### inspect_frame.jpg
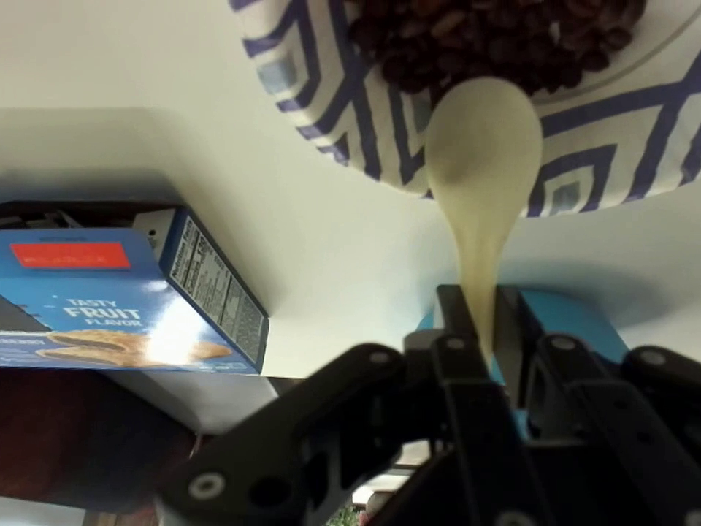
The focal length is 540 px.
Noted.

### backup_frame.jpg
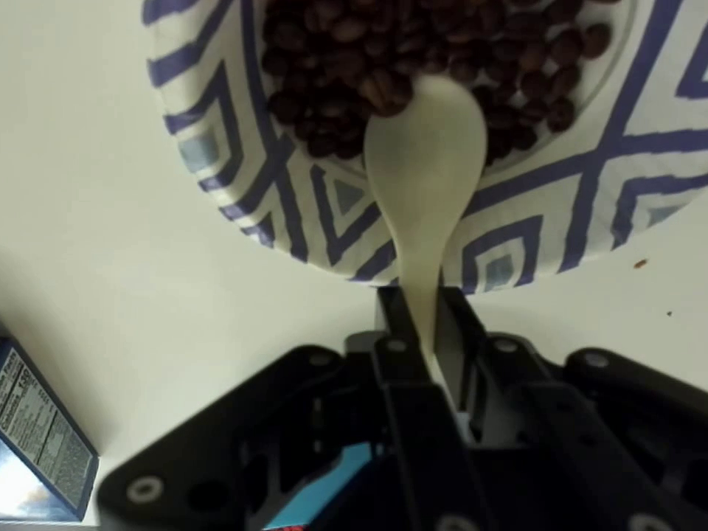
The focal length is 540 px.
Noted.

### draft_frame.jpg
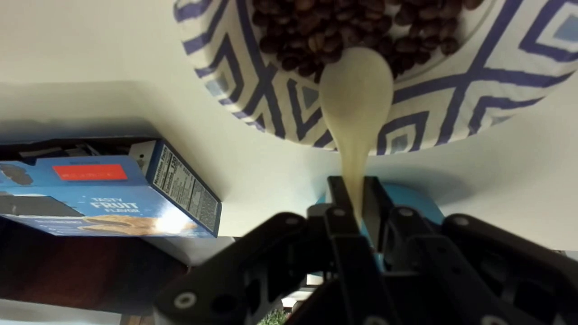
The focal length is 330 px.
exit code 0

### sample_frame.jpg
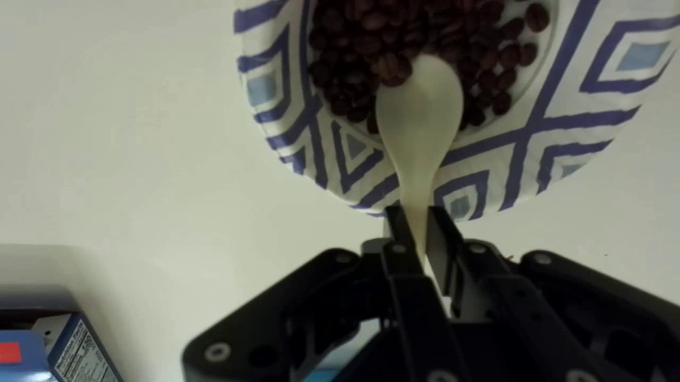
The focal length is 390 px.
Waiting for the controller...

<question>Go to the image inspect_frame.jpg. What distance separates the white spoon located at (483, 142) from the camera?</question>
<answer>15.7 centimeters.</answer>
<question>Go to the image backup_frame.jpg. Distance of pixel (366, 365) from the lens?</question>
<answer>12.8 centimeters.</answer>
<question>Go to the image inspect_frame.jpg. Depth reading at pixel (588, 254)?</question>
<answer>26.9 centimeters.</answer>
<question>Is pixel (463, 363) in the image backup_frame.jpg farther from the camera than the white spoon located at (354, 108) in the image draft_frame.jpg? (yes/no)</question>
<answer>No.</answer>
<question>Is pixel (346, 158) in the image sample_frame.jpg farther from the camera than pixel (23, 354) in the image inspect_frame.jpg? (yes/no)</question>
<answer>No.</answer>
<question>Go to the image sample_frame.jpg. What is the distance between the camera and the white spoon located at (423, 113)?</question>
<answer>16.1 centimeters.</answer>
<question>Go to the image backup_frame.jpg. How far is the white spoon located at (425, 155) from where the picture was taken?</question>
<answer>16.0 centimeters.</answer>
